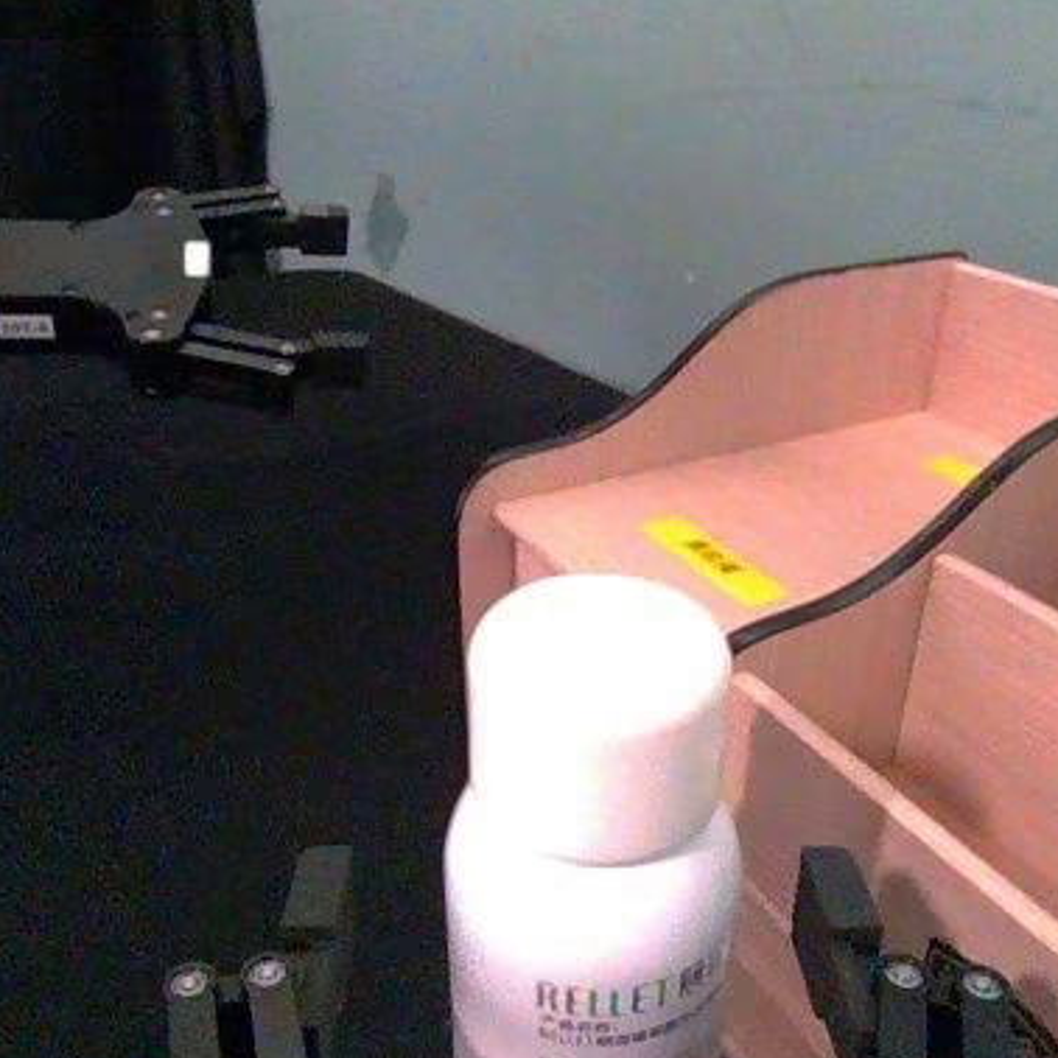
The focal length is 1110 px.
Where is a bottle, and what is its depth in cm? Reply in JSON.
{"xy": [591, 846], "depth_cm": 14.3}
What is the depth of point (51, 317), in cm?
35.8
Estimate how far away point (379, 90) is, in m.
0.797
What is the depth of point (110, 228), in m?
0.380
